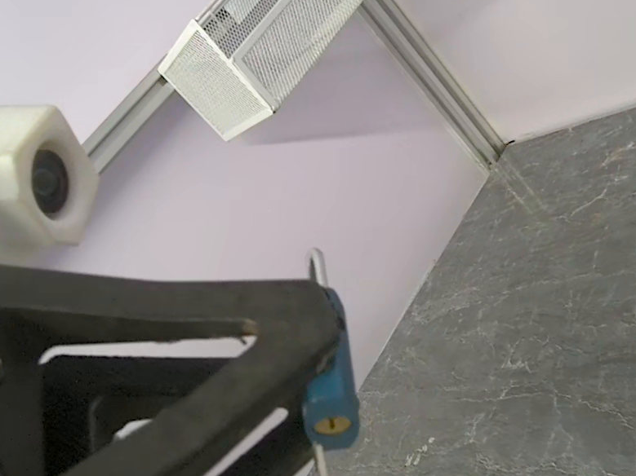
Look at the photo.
Q1. Depth of the spot at pixel (416, 153) from the viewer in millimeters?
A1. 786

Q2. By what amount is the spot at pixel (95, 149) deeper than the spot at pixel (250, 54) in millimeters?
A2. 79

Q3. How far does the spot at pixel (582, 414) lie from the point of view of this shot in millimeters?
A3. 389

